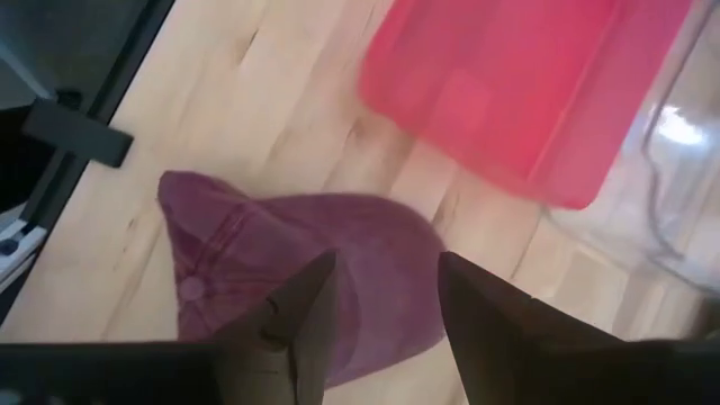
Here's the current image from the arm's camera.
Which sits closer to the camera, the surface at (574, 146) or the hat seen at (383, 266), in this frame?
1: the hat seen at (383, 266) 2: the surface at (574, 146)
1
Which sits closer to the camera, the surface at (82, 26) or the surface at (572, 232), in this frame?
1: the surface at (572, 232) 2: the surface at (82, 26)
2
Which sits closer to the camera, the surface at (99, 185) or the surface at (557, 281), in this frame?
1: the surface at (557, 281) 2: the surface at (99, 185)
2
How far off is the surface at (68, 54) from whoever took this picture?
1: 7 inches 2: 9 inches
2
